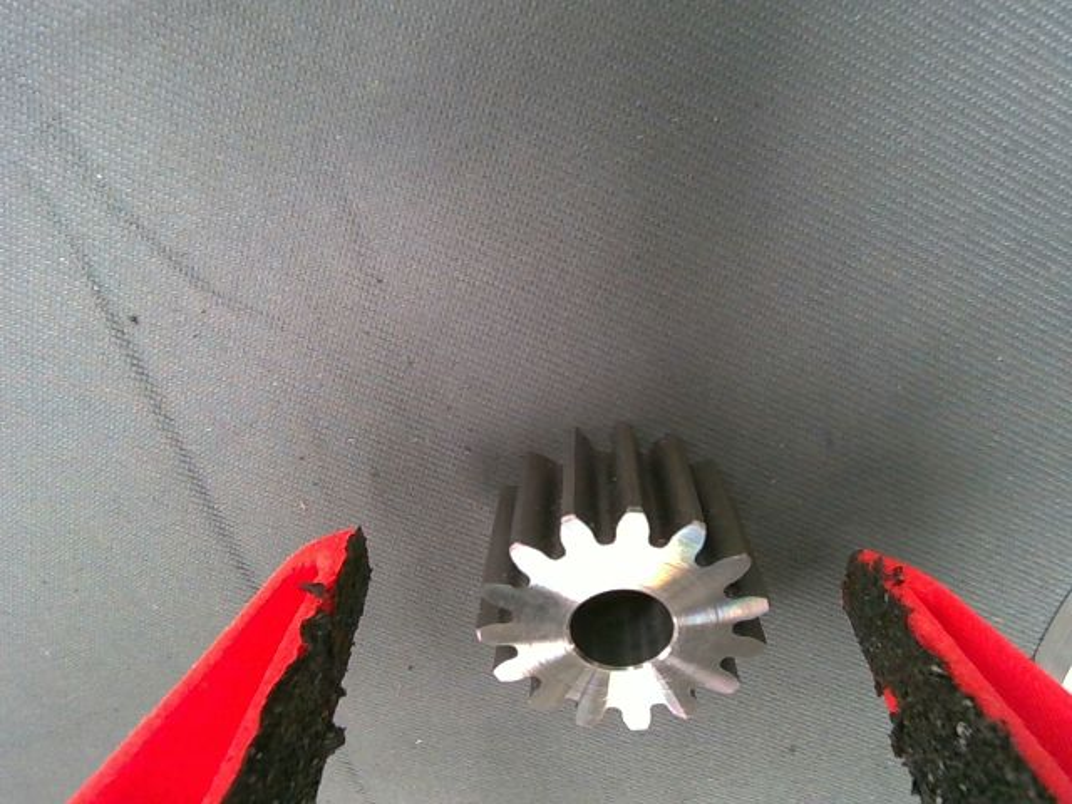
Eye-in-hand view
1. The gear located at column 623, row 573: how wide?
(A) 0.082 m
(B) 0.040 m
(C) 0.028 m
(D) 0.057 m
B
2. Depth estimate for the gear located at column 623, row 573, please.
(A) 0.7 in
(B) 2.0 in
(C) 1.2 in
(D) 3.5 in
D
